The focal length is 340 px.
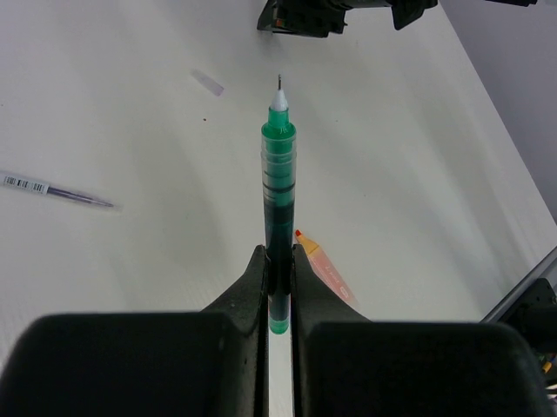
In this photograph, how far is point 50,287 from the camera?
0.789ft

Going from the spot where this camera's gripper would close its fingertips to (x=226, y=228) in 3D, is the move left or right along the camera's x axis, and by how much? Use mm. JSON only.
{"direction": "left", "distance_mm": 51}

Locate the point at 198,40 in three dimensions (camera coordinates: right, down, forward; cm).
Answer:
(-9.1, -18.2, 36.3)

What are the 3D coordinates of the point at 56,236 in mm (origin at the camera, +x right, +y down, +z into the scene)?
(-169, 20, 251)

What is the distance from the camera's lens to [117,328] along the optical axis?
34mm

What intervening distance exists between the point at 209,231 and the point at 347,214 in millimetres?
163

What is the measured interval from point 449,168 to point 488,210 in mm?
96

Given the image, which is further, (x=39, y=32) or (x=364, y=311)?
(x=364, y=311)

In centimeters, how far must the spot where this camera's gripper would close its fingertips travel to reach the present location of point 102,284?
17.7

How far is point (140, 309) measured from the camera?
0.264 m

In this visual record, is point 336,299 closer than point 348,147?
Yes

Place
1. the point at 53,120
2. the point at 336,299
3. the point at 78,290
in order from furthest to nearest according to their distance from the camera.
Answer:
the point at 53,120
the point at 78,290
the point at 336,299

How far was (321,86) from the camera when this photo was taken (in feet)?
1.414

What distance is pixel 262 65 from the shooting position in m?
0.394

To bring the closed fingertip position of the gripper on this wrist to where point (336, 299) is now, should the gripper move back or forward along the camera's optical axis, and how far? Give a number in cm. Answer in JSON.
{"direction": "back", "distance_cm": 6.0}

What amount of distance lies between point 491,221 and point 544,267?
0.437ft

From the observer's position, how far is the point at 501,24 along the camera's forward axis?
643 mm

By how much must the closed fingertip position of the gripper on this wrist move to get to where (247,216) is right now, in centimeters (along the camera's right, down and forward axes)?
(-3.3, -1.2, 18.0)

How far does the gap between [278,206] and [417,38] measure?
0.595m

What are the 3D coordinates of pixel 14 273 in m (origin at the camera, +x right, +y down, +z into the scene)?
(-0.186, 0.044, 0.234)

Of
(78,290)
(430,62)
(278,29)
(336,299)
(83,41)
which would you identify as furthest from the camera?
(430,62)

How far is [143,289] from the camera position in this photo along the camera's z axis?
269 mm

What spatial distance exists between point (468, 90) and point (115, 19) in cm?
57.0

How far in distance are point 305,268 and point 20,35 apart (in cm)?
32.4

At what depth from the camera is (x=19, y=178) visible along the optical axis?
24.9 cm

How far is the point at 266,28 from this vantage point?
0.379 meters
